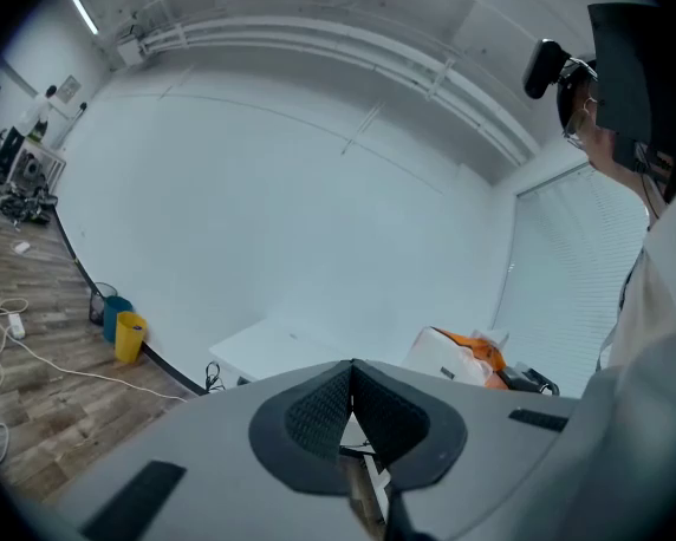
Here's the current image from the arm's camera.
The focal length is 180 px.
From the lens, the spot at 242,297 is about 111 cm away.
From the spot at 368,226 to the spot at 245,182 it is 95 cm.
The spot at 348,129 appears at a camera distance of 124 cm.
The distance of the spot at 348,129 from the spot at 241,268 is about 137 cm.
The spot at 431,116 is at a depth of 132 cm.
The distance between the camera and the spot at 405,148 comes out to 127 cm.
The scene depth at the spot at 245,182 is 115 cm.
